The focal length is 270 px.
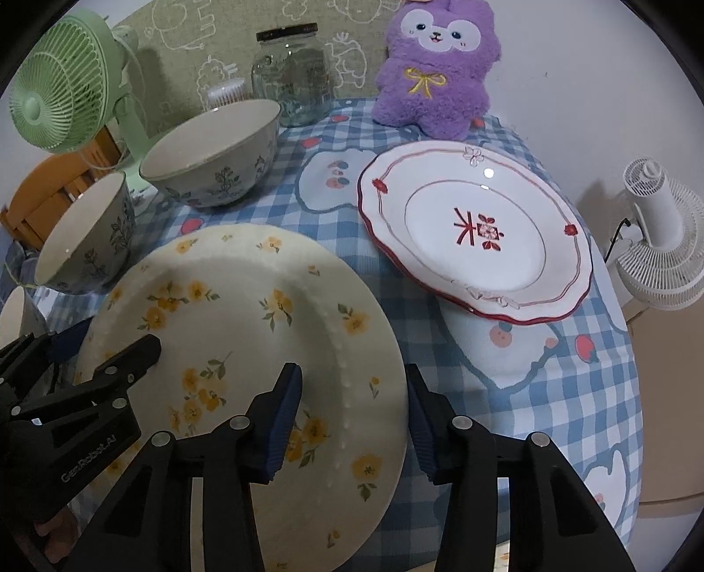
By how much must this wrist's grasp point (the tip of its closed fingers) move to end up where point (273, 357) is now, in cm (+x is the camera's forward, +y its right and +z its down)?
(0.6, -4.1, -0.8)

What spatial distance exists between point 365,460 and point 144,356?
131 millimetres

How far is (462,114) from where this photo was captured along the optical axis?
0.23 m

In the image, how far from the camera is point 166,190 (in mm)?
151

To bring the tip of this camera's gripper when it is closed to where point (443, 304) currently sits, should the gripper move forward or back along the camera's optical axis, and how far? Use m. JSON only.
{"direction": "forward", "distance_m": 0.027}

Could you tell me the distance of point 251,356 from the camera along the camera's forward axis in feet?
0.45

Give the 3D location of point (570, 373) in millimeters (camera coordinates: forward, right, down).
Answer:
(127, 142, 45)

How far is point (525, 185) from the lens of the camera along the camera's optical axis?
0.593 ft

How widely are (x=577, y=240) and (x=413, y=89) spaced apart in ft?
0.72

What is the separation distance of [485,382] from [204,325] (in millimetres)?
164

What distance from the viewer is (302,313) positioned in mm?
129

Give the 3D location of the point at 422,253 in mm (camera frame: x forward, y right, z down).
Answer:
(165, 46, -31)

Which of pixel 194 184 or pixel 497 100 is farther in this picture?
pixel 497 100

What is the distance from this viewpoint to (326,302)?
12.3cm

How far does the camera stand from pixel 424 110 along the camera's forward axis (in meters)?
0.23

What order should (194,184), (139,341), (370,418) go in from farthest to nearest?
(194,184) → (139,341) → (370,418)

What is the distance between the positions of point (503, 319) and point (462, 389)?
0.141 ft

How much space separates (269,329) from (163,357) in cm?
7.4

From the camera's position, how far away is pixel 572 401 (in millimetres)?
118

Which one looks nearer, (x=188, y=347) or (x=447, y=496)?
(x=447, y=496)

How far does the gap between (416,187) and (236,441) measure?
0.663ft

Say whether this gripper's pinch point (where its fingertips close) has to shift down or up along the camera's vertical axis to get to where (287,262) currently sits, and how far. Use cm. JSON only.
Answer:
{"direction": "up", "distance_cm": 5.7}

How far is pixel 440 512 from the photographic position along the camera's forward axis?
3.87 inches

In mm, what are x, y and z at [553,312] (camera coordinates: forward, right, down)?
(115, 109, 5)

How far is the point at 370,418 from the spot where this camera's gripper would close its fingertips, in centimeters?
3.4

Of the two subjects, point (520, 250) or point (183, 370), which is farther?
point (520, 250)

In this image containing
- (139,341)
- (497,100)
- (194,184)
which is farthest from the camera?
(497,100)
